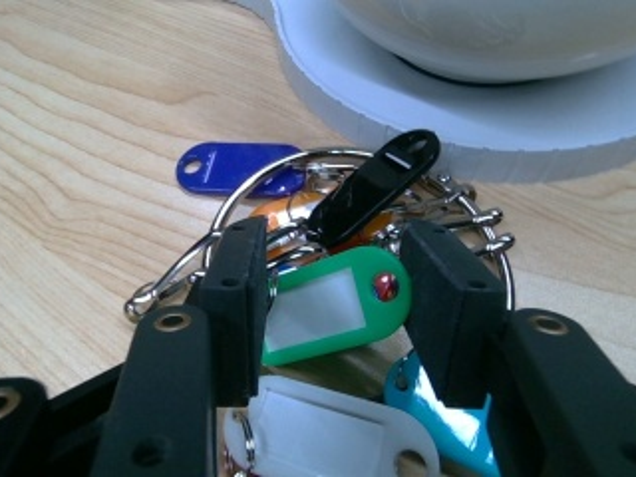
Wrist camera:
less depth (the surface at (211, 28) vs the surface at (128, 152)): the surface at (128, 152)
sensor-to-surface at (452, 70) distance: 129 mm
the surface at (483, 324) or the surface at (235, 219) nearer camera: the surface at (483, 324)
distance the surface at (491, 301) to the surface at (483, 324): 4 mm
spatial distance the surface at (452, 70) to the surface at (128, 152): 116 mm
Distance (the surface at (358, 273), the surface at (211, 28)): 158 mm
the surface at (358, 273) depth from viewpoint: 90 mm
